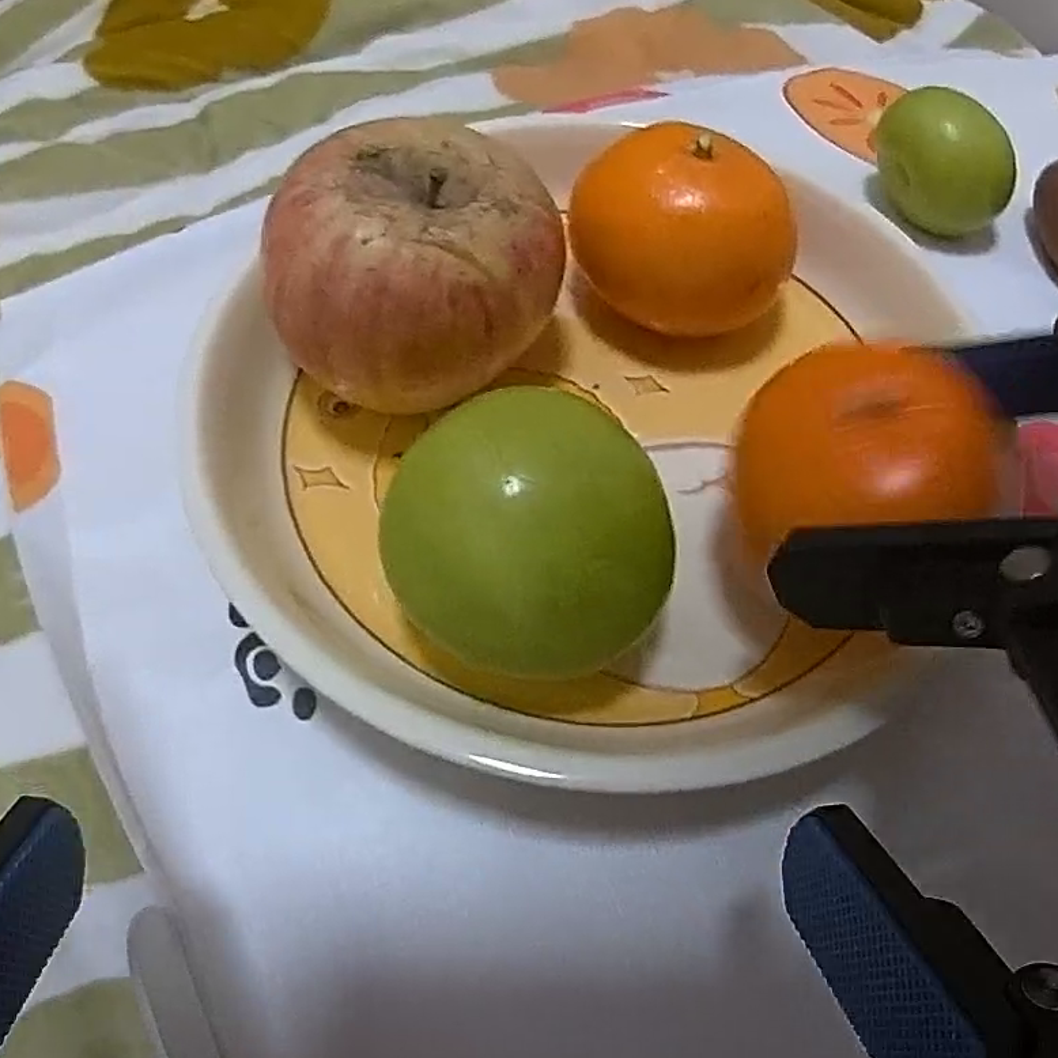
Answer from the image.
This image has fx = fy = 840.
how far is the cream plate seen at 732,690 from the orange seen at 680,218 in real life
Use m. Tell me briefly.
About 0.108 m apart.
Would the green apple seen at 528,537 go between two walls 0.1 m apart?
Yes.
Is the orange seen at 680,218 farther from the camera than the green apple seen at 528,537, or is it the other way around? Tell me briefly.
The more distant is the orange.
